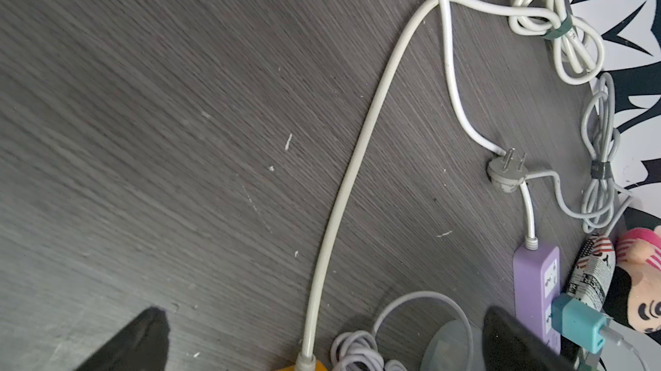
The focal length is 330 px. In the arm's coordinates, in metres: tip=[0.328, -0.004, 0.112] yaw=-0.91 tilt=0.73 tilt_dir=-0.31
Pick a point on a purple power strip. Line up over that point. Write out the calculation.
Purple power strip: at (536, 265)
Where the gripper would land: (210, 233)
Error right in the image ~ 0.352 m
Error up in the image ~ -0.101 m
Image right, in the arm's axes = (cos(yaw), sin(yaw)) = (cos(-0.91), sin(-0.91)) = (0.614, -0.790)
Image up, in the arm's axes = (-sin(yaw), cos(yaw)) = (0.790, 0.614)
Move = error right * image right + error up * image up = 0.352 * (0.614, -0.790) + (-0.101) * (0.790, 0.614) = (0.136, -0.340) m
Target = tip + move = (0.328, -0.004) + (0.136, -0.340) = (0.464, -0.344) m
Length of the move = sqrt(0.136**2 + (-0.340)**2) = 0.366 m
Lined up before the move (within 0.02 m)? 0.366 >= 0.02, so no
